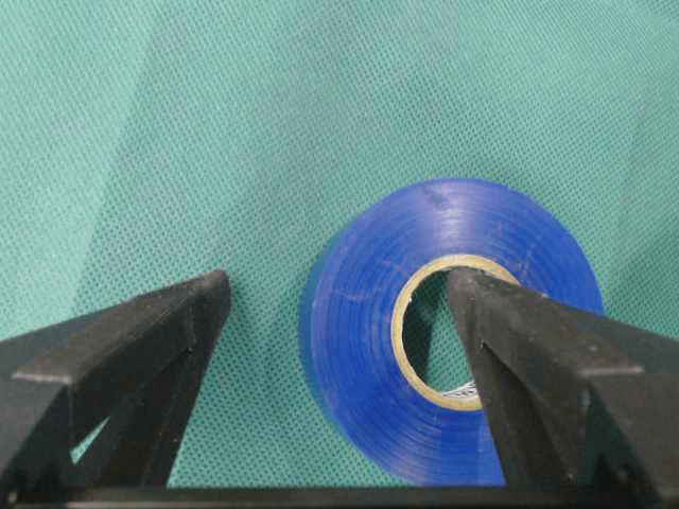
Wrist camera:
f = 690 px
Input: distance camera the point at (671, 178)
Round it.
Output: Around 20 cm.
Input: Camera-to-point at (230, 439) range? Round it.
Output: Maybe 17 cm.
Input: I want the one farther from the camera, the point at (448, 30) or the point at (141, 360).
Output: the point at (448, 30)
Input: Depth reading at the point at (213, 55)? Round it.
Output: Looks like 17 cm.
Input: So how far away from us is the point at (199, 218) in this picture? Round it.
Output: I'd estimate 17 cm.
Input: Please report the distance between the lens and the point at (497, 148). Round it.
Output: I'd say 19 cm.
